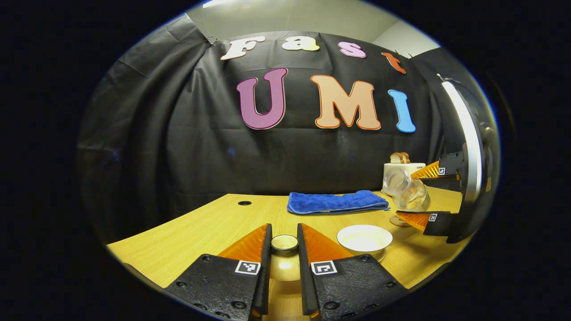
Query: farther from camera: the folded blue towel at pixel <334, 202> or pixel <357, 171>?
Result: pixel <357, 171>
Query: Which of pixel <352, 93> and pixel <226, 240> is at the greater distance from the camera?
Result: pixel <352, 93>
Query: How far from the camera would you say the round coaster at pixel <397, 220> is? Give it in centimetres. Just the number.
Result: 24.8
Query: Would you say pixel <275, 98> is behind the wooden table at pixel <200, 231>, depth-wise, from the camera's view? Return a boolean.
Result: true
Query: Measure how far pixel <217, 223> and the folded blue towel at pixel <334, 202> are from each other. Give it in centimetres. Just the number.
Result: 32.9
